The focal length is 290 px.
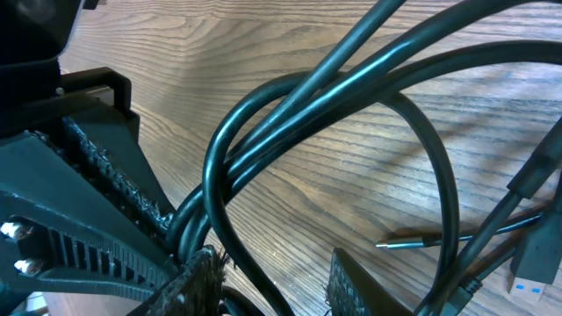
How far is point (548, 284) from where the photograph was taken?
133 mm

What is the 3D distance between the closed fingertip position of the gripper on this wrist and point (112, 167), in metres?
0.065

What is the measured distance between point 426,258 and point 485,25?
13.6 cm

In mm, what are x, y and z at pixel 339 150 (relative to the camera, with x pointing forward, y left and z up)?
(204, -43, 4)

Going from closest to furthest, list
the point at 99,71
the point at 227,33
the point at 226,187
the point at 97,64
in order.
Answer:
the point at 226,187, the point at 99,71, the point at 227,33, the point at 97,64

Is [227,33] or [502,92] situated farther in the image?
[227,33]

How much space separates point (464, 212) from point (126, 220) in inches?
6.47

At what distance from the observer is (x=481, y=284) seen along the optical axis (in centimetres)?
14.2

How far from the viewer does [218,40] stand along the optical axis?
29.9 centimetres

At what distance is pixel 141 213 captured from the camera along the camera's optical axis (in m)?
0.100

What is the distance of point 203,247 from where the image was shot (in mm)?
98

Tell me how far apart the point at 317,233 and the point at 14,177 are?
172mm

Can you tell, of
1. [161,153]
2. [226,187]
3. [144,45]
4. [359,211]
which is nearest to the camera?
[226,187]

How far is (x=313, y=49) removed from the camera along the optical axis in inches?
8.89

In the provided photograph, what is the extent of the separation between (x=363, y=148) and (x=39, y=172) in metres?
0.169

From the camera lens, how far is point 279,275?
8.81 inches

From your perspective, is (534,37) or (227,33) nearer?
(534,37)

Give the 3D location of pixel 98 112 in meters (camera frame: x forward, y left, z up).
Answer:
(0.108, 0.069, 0.017)

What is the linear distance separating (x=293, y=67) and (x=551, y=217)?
0.185 m

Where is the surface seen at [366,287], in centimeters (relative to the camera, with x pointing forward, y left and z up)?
(6.6, -2.0, -3.1)

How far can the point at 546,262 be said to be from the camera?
0.129 m

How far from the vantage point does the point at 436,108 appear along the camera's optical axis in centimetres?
16.8

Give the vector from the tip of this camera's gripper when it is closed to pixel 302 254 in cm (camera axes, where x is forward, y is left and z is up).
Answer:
(11.9, -1.8, -3.9)

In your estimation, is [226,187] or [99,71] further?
[99,71]

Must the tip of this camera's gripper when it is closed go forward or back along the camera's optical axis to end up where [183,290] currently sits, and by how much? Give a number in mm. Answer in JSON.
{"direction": "back", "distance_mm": 31}

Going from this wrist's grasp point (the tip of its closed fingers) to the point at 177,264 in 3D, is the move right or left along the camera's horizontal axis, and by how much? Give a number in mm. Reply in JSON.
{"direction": "left", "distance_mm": 34}

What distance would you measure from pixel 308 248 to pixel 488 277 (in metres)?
0.108
